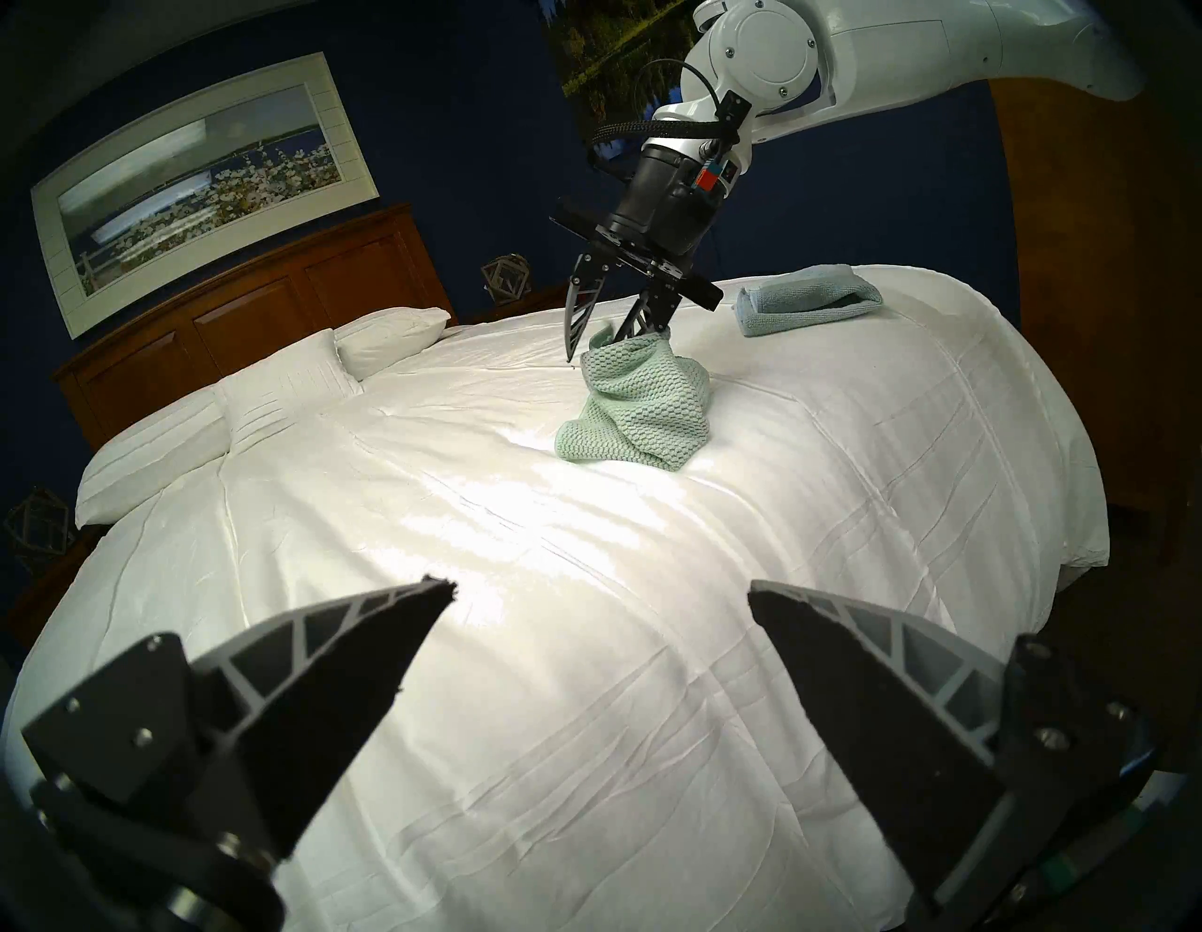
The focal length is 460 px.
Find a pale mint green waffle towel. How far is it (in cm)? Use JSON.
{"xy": [649, 396], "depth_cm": 33.8}
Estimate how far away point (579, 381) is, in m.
0.522
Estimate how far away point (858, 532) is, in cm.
29.4
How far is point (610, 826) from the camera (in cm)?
18.2
